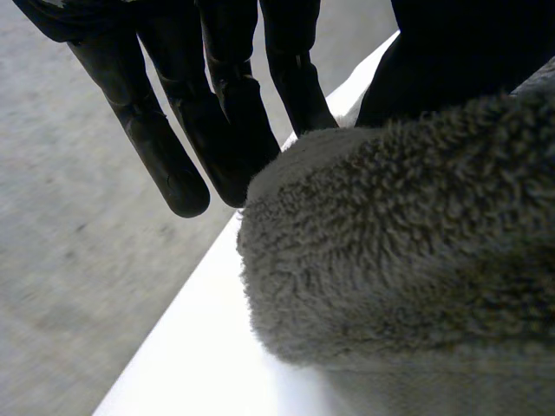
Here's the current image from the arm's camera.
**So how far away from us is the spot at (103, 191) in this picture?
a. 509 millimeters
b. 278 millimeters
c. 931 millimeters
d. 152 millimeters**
a. 509 millimeters

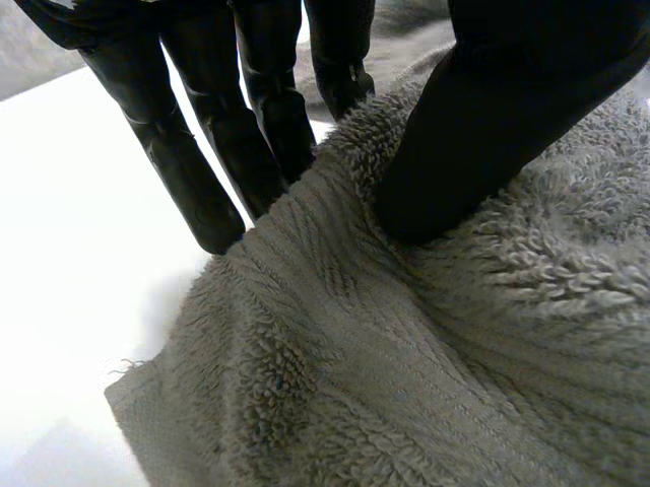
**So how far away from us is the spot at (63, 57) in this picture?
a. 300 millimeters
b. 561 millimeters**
b. 561 millimeters

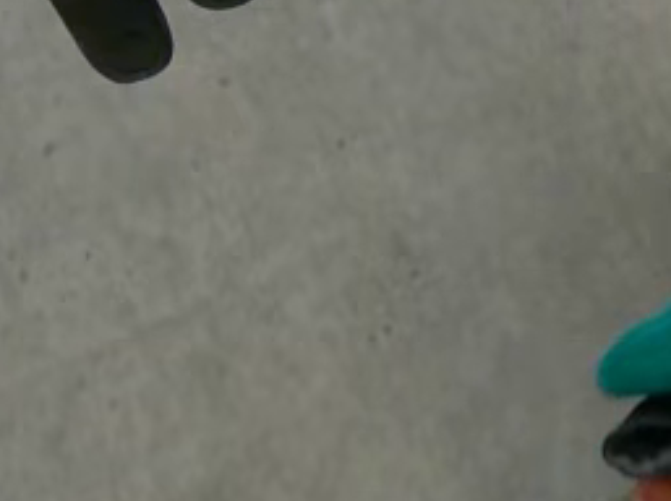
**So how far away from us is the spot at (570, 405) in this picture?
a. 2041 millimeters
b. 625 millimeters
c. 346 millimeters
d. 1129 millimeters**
d. 1129 millimeters

